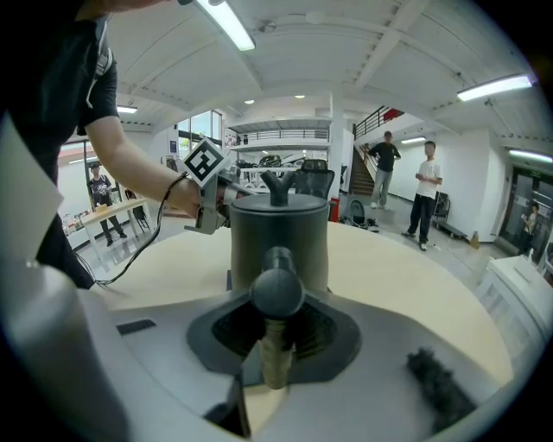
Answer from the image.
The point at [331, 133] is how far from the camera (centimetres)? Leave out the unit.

206.0

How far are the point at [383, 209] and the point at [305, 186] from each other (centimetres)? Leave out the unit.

219.7

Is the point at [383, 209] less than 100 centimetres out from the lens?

No.

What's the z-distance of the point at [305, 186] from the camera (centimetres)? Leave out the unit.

164.3

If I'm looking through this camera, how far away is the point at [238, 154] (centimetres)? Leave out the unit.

273.2

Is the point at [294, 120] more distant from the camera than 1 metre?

Yes.

